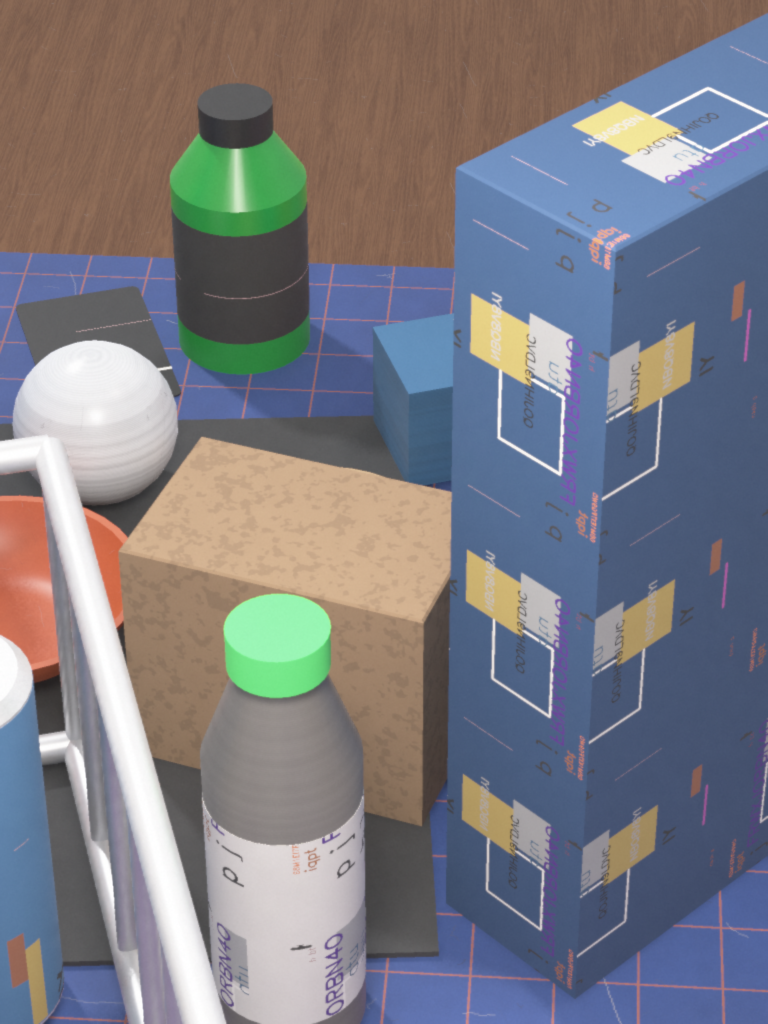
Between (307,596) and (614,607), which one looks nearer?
(614,607)

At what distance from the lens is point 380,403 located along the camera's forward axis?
1121 millimetres

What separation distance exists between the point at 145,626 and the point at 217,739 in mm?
138

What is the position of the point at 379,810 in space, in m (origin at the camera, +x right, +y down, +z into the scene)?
(-0.002, 0.101, 0.952)

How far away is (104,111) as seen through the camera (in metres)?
3.050

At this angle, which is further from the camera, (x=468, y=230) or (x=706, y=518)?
(x=706, y=518)

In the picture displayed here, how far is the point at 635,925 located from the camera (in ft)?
2.941

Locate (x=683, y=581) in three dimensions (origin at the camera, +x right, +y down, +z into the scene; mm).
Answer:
(87, 20, 820)

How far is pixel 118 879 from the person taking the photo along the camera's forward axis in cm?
86.9

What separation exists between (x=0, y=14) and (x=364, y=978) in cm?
249.9

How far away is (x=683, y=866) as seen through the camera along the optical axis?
0.901 m

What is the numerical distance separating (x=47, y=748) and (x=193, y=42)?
90.27 inches

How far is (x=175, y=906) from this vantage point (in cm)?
72.9

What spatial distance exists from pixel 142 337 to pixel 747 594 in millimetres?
411

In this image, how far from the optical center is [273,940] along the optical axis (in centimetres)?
83.7

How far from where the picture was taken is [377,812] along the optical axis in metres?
0.953
